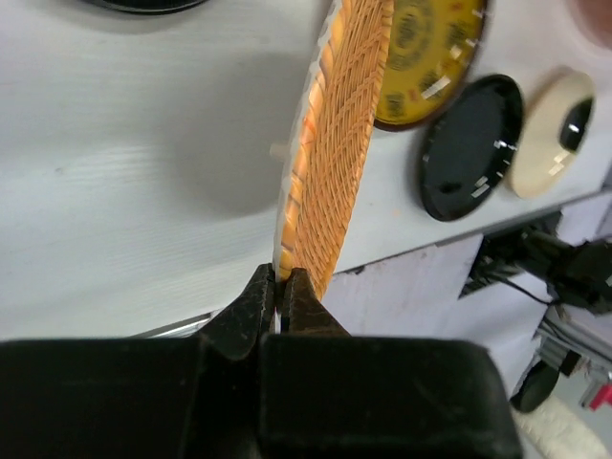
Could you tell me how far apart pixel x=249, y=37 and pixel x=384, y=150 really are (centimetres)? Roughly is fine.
16 centimetres
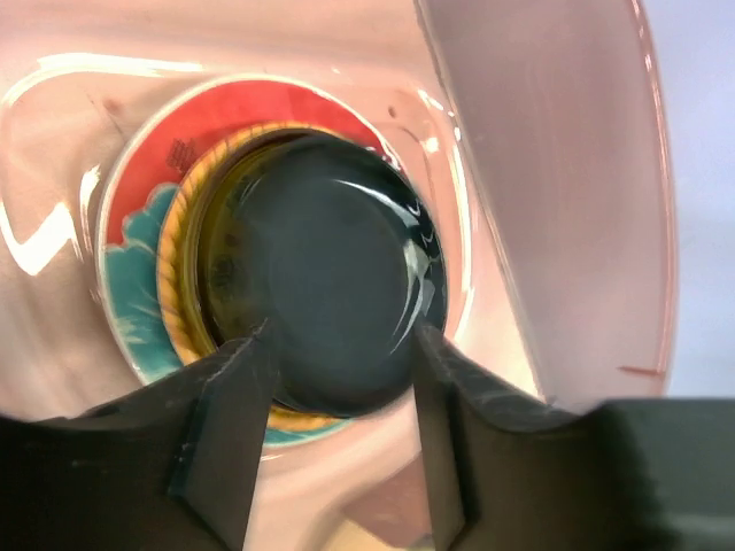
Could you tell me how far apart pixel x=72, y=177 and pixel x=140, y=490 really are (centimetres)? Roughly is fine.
22 centimetres
